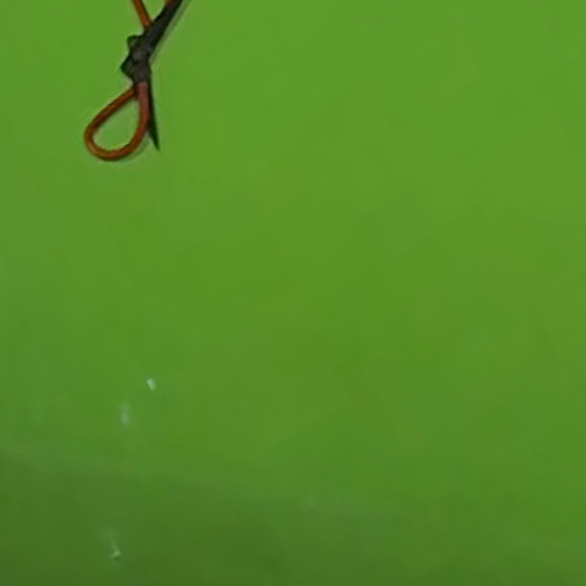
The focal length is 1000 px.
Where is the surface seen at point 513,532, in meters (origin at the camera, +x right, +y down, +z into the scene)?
(0.282, 0.307, 1.257)

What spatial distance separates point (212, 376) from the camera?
115.5 centimetres

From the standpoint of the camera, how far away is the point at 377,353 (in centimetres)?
114.2

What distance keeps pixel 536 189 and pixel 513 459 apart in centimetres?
34.6

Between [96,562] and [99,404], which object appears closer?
[99,404]

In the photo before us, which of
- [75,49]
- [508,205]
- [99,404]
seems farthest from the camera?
[99,404]

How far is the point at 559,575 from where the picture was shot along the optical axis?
1268 millimetres

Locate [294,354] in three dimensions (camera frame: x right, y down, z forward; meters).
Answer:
(0.002, 0.070, 1.138)

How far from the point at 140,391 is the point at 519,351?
1.464 ft

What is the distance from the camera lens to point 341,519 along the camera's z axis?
1.288 metres

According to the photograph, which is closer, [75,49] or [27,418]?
[75,49]

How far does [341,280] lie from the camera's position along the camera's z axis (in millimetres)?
1103

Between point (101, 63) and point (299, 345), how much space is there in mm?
373

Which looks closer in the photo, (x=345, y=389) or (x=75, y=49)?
(x=75, y=49)

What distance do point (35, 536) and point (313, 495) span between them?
0.381 metres

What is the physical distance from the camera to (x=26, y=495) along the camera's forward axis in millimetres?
1288

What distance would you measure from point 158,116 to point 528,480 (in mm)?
621

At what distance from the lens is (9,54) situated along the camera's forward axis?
0.982 meters

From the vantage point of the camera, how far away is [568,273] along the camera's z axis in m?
1.080

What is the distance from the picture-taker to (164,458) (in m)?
1.238

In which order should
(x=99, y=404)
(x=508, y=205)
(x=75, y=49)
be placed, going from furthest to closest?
(x=99, y=404)
(x=508, y=205)
(x=75, y=49)

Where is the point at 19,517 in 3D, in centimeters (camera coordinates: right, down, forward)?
(-35.8, 29.4, 131.0)

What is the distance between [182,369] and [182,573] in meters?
0.360
